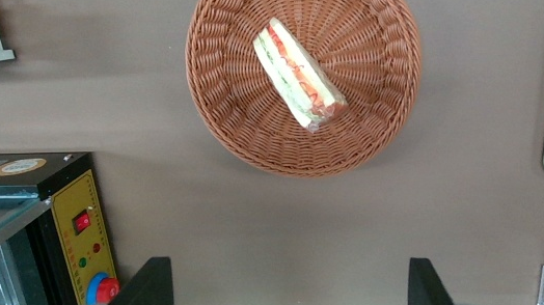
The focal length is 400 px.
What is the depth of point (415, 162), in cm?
59.2
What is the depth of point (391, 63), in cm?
52.6
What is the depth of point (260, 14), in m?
0.52
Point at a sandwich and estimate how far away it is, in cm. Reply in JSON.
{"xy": [297, 74], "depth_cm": 46.6}
